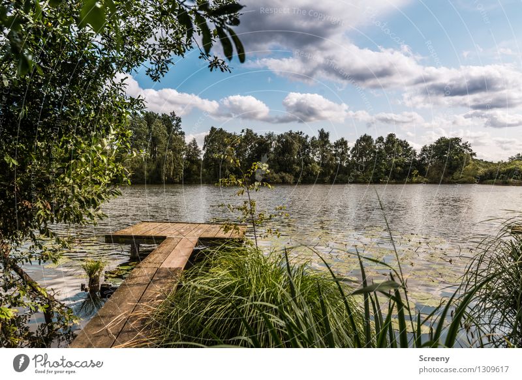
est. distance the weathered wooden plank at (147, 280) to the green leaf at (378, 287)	2.3 m
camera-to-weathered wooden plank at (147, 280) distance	3.1 m
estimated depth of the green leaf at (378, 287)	1.4 m
